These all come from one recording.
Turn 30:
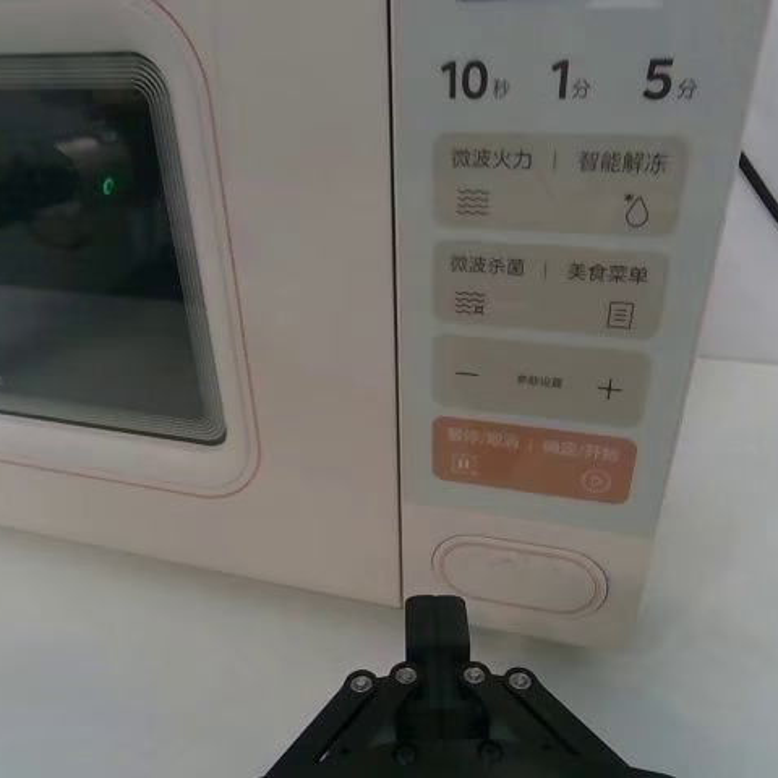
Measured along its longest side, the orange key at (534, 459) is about 6.0 centimetres.
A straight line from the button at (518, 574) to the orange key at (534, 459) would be 4.6 centimetres long.
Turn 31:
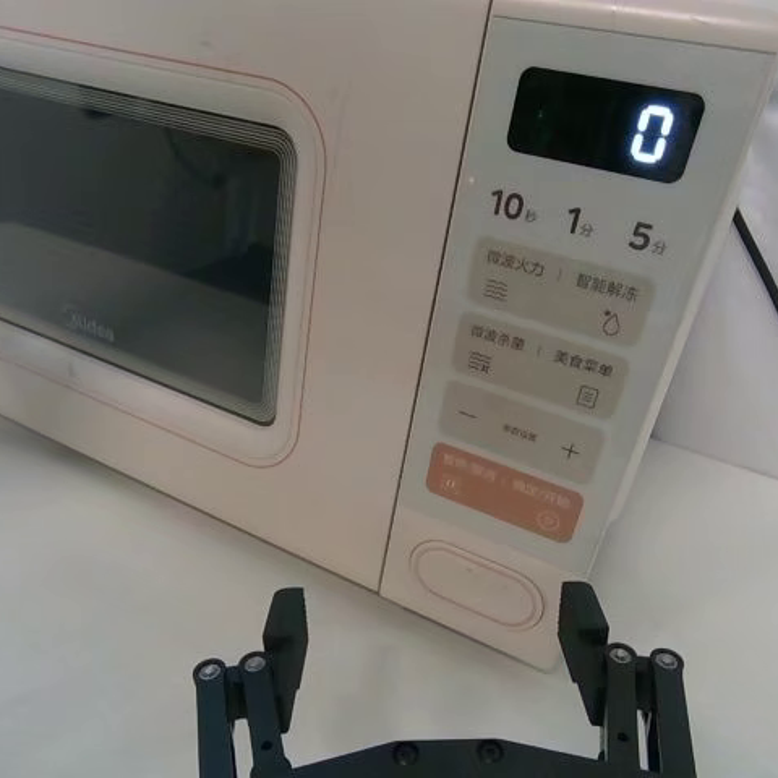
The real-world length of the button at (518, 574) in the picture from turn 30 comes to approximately 5.7 centimetres.
